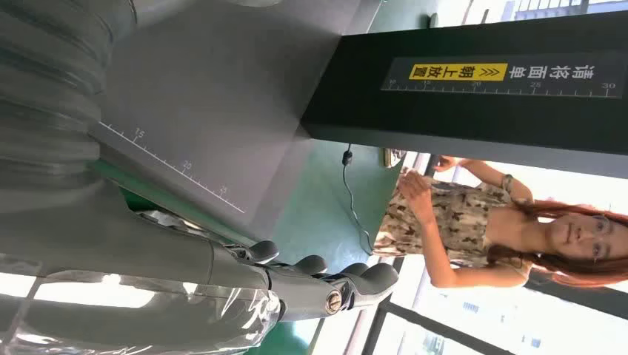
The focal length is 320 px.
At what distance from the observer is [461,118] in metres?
0.259

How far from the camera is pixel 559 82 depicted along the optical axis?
235 millimetres

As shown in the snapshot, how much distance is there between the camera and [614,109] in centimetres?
21.0

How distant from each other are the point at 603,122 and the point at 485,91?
0.080m

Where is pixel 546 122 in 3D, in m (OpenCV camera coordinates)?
(0.168, -0.043, 0.227)

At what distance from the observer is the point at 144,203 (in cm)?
26.0

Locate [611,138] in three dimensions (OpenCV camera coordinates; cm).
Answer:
(19.3, -2.8, 20.4)

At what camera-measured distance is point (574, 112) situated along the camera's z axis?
22.1 centimetres

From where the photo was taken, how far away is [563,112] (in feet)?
0.736

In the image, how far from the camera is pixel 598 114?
21.4 centimetres

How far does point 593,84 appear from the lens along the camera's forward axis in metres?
0.223

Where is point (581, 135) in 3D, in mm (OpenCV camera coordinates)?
(181, -31, 213)

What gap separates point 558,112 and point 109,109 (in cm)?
30.4

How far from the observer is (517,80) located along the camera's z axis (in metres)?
0.251
